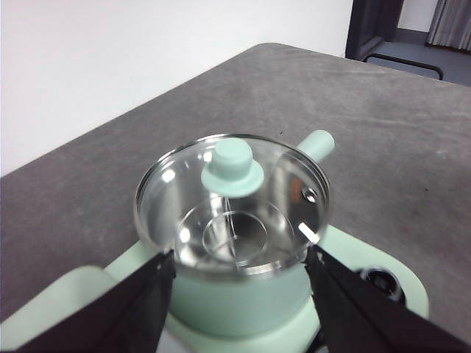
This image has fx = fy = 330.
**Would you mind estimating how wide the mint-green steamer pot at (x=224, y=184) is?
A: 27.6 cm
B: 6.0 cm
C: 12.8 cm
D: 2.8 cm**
C

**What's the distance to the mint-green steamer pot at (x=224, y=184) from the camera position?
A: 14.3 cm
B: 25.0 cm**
B

